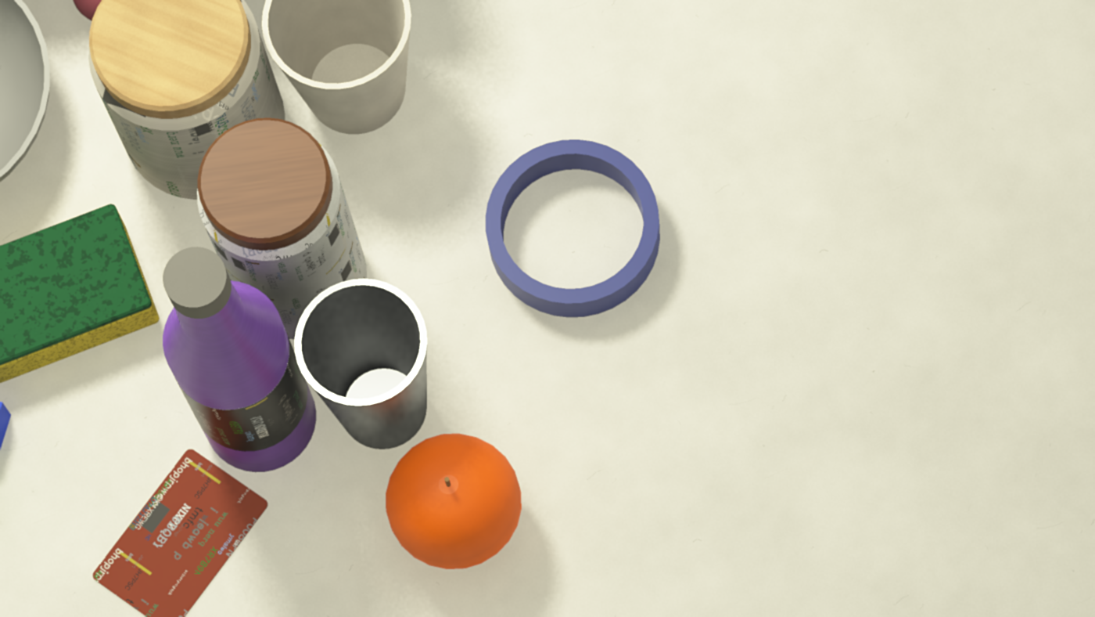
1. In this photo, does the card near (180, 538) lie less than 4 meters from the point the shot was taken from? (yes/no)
Yes
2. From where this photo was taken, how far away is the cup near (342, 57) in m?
Around 1.92 meters
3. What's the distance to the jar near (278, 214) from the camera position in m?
Around 1.73 meters
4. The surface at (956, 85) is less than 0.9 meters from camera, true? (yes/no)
No
